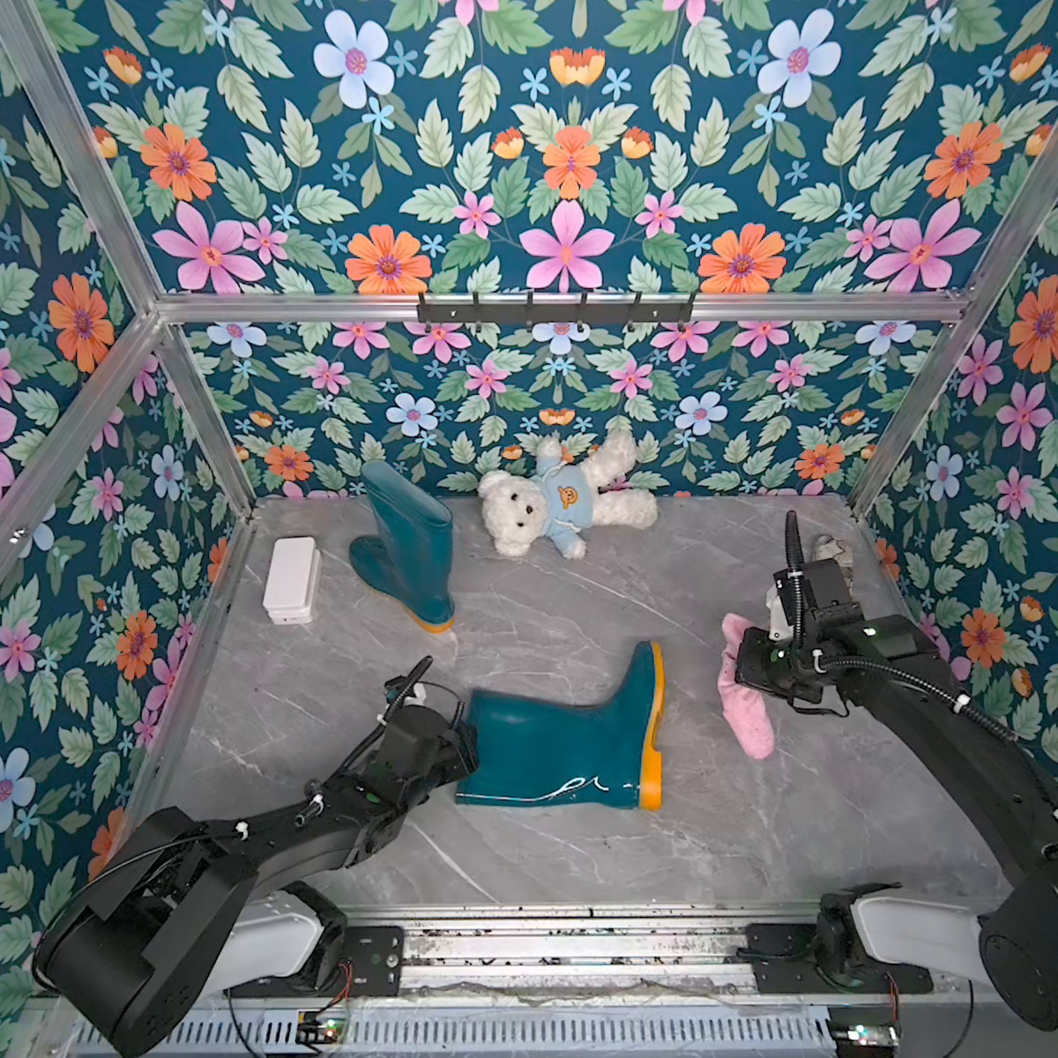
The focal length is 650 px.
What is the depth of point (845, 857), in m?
0.834
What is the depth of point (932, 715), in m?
0.509
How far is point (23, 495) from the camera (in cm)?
69.4
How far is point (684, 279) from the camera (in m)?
0.937
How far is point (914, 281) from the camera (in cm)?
93.7
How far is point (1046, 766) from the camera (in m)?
0.848
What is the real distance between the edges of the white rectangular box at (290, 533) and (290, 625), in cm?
16.1
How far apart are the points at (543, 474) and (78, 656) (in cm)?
73.4
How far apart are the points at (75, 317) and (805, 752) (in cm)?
113.3
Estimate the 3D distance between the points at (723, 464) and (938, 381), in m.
0.352
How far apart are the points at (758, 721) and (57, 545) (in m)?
0.888
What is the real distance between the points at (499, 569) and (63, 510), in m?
0.630
